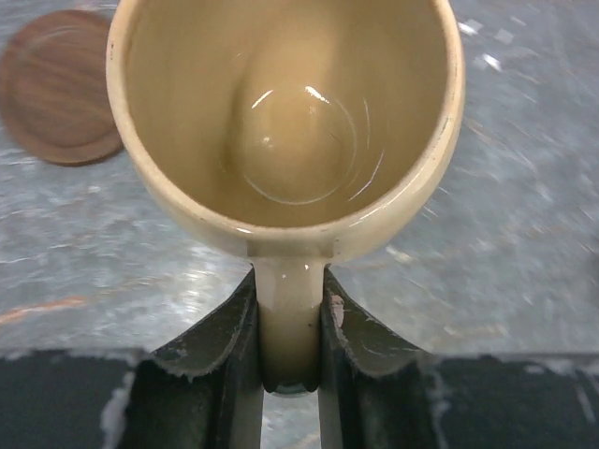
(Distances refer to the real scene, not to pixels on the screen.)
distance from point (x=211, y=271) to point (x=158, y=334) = 4.6 cm
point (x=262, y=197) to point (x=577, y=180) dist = 19.4 cm
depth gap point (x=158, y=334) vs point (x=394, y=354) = 15.3 cm
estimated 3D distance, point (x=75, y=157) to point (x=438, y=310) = 22.3 cm
